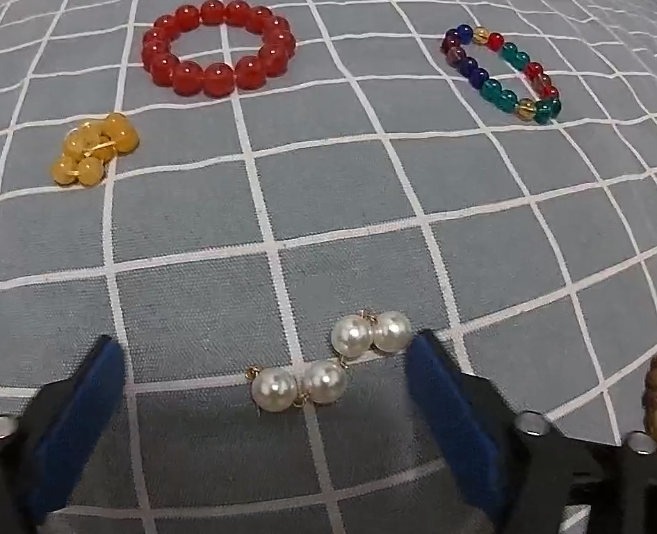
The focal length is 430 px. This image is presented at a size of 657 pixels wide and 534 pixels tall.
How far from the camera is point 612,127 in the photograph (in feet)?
0.604

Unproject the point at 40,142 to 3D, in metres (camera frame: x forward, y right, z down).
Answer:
(0.135, -0.112, -0.048)

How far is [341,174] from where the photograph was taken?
0.463 feet

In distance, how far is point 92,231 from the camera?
121 millimetres

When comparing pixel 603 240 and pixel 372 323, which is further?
pixel 603 240

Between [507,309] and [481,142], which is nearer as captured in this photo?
[507,309]

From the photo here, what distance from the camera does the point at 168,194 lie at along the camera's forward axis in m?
0.130

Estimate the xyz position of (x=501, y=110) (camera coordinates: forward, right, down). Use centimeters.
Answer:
(17.4, 8.1, -6.8)

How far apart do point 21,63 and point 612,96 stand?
1.084 feet

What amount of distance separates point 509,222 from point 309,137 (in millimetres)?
78

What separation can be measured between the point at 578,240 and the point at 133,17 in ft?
0.776

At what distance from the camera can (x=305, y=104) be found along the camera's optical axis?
0.515 ft

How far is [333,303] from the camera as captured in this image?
12.2 cm

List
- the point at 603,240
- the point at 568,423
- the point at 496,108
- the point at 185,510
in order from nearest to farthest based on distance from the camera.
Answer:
the point at 185,510
the point at 568,423
the point at 603,240
the point at 496,108

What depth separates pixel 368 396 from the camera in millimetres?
113

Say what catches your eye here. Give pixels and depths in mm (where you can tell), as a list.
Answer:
- bead ring [218,48]
- pearls [333,364]: 112 mm
- bed [337,208]: 135 mm

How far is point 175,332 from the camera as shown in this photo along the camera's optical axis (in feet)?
0.368

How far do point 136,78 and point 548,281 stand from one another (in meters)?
0.183
